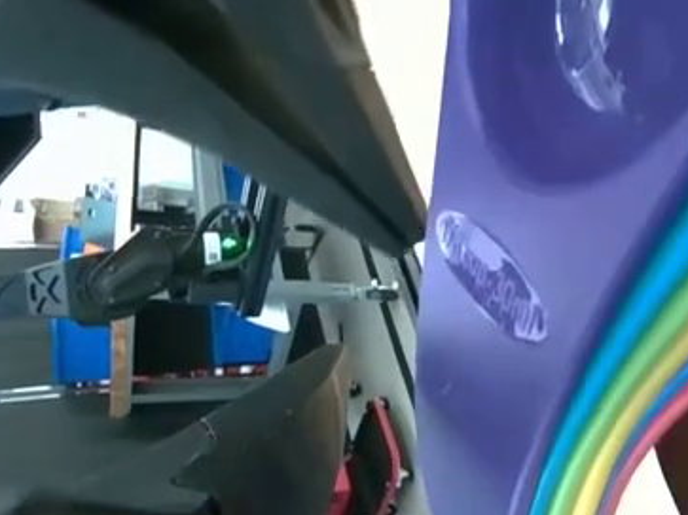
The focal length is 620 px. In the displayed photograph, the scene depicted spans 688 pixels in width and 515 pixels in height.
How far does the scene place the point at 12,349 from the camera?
2.648 metres

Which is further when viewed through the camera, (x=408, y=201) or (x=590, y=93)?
(x=408, y=201)

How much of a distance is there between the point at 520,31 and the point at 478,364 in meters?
0.044

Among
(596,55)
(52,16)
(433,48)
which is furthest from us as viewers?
(433,48)

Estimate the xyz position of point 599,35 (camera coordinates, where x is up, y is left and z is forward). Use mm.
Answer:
(24, -27, 63)

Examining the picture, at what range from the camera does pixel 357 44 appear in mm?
124

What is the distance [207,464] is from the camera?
6.7 centimetres

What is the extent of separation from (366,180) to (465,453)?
0.054 meters

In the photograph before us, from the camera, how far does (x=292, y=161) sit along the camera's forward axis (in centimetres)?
11.9

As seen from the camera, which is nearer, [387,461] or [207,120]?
[207,120]

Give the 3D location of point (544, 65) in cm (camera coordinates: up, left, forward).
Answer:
(2.3, -2.4, 7.1)

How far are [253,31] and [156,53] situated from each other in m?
0.017

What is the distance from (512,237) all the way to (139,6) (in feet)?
0.255

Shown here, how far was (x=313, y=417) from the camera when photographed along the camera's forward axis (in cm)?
8.6

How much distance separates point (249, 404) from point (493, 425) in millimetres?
33

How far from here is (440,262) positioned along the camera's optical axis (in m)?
0.088

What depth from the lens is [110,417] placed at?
2.487m

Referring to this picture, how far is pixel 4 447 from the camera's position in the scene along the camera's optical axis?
2.353m

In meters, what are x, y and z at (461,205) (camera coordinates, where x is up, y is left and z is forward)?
(0.007, -0.016, 0.083)

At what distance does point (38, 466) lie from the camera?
231.3cm

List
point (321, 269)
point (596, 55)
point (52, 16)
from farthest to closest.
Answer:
1. point (321, 269)
2. point (52, 16)
3. point (596, 55)

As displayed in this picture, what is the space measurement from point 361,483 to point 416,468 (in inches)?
12.81

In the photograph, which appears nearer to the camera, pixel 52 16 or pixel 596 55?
pixel 596 55
